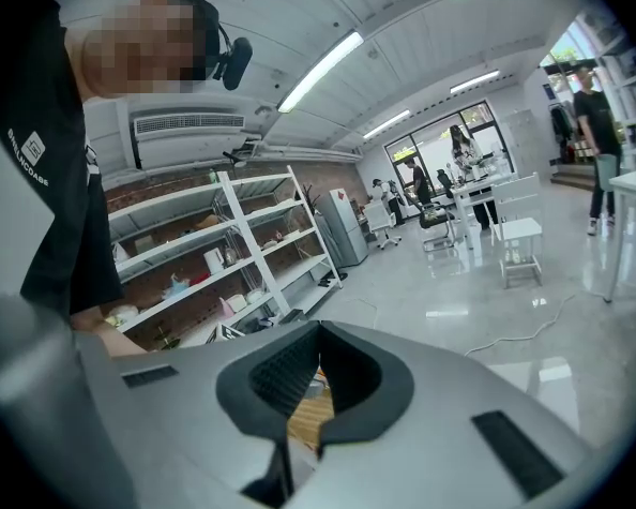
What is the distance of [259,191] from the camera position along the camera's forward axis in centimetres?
220.4

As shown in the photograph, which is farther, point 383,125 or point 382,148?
point 382,148

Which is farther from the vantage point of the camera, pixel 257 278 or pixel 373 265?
pixel 373 265

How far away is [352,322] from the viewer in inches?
62.19

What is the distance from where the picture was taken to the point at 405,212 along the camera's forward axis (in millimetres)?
4761

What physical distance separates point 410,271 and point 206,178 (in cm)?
307.7

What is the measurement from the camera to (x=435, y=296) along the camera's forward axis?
1.311 metres

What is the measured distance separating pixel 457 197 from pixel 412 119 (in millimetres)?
3692

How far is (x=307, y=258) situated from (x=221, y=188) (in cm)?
155.4

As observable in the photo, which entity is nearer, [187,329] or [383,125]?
[187,329]

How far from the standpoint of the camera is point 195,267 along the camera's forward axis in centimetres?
168.6

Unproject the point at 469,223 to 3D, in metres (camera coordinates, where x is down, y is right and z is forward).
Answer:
(-0.525, 2.756, 2.243)

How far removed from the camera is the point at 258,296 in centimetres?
160.8

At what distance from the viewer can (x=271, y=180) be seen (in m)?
1.952

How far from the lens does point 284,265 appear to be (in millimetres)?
2548

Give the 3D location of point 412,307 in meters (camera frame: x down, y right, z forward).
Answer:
(0.503, 0.882, 1.357)

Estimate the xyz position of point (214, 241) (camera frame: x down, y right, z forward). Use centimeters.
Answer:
(-15.0, -132.0, 186.9)

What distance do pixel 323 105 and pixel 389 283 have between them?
2.977 m

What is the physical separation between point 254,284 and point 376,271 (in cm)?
179.9

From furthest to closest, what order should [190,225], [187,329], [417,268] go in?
[417,268] > [190,225] > [187,329]

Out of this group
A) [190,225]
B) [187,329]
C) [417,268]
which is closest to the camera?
[187,329]

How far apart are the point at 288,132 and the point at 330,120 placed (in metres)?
0.883

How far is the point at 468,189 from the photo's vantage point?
1364 millimetres
